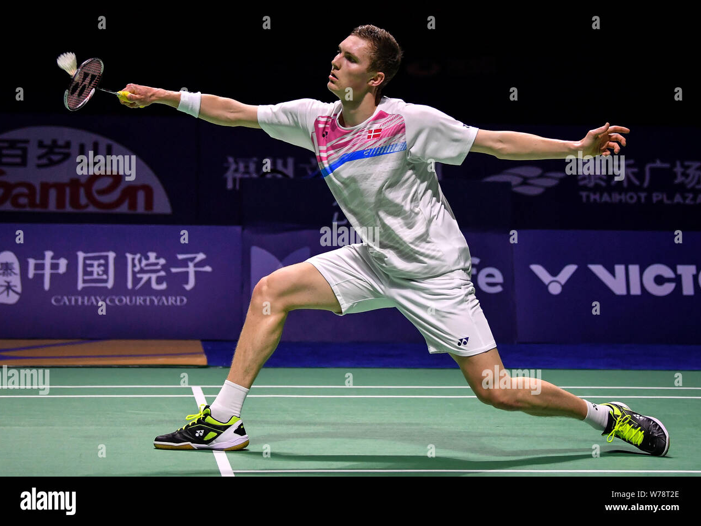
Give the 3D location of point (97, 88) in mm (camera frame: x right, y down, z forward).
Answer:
(-1122, -775, 4054)

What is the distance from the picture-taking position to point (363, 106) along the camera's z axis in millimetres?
3750

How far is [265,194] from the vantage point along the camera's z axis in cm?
835

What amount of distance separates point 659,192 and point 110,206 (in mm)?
6648

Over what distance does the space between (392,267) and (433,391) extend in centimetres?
226

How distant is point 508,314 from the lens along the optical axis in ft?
27.4

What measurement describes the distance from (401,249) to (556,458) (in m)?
1.12

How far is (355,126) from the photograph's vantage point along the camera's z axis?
12.3ft

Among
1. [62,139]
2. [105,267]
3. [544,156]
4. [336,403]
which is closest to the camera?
[544,156]

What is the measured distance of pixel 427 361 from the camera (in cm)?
729

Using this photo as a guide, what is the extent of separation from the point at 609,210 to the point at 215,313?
5439 mm

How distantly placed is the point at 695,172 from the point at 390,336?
5222 millimetres

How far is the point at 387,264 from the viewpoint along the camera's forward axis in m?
3.79

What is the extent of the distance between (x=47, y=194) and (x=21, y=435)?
264 inches

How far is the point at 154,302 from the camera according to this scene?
824 centimetres

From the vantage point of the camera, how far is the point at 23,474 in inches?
132

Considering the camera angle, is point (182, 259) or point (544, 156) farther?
point (182, 259)

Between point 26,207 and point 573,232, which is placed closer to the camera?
point 573,232

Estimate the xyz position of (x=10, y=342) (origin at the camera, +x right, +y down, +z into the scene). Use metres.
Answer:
(-2.95, 0.69, 7.92)

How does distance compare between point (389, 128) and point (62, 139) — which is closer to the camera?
point (389, 128)

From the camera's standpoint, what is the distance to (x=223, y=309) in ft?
27.4

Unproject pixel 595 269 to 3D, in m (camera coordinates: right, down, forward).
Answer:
(2.29, 0.06, 8.53)

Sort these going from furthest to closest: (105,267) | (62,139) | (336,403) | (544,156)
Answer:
(62,139) → (105,267) → (336,403) → (544,156)
